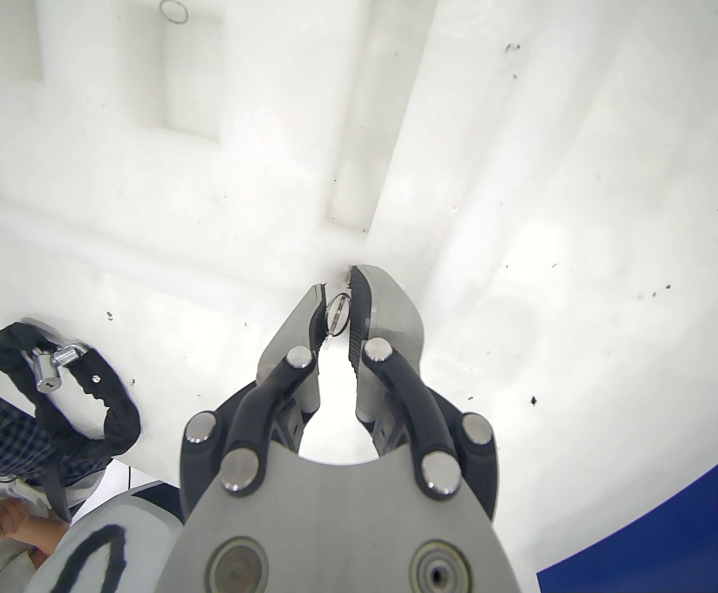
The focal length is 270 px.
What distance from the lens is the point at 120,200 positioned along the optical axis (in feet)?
0.501

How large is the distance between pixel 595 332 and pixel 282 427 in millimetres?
188

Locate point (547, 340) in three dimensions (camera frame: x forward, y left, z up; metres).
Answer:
(0.163, -0.124, -0.034)

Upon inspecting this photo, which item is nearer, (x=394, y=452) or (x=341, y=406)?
(x=394, y=452)

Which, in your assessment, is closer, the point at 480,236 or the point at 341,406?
the point at 480,236

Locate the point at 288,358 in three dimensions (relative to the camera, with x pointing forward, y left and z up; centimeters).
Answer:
(8.7, 2.0, -2.4)

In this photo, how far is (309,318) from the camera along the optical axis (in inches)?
4.15

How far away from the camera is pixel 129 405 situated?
0.274m

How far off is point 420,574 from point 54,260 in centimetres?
31.7

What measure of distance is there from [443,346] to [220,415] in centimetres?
14.4

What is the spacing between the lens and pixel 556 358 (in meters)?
0.167

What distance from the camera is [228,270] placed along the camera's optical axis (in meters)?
0.163

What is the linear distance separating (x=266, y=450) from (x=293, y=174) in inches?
4.50

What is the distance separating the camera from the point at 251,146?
0.417ft

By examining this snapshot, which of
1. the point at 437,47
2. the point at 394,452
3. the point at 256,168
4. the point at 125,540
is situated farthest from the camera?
the point at 125,540

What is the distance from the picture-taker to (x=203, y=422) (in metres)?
0.071

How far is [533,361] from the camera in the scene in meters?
0.172
